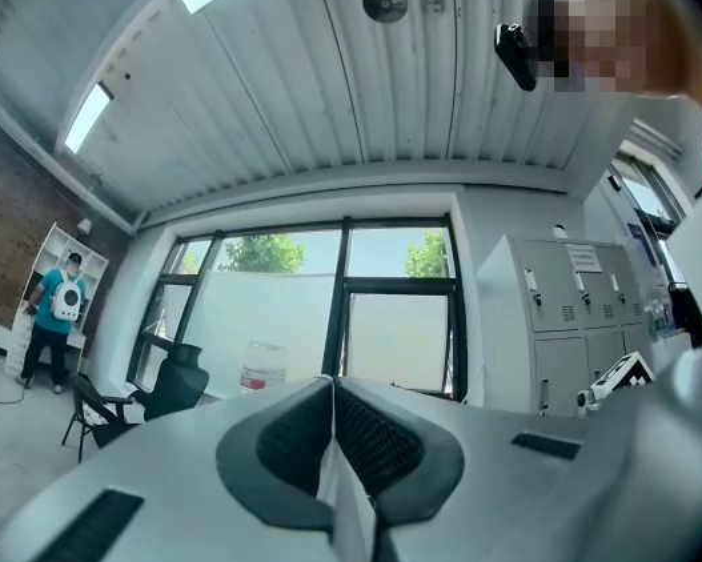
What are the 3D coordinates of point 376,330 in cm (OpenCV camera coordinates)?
(22.0, 42.9, 170.7)

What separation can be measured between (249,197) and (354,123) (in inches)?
54.11

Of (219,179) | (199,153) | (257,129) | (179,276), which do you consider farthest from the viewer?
(179,276)

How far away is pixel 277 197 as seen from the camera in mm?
2009

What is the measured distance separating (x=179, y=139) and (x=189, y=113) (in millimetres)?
394

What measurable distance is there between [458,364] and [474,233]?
0.983m

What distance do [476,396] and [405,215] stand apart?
1.666 m

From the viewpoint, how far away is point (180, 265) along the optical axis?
8.456 feet

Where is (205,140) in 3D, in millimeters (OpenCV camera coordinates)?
(-1468, -1470, 1521)

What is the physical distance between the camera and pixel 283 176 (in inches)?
78.00

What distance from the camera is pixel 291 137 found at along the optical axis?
5.234 feet

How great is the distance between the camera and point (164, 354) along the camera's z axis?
1.968 m

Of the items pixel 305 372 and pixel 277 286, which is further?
pixel 277 286

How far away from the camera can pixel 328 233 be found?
2.154m

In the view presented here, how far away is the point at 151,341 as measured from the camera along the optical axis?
78.13 inches

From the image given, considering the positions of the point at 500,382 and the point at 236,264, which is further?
the point at 236,264

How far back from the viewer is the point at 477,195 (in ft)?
5.209

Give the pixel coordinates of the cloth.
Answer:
[349,502]
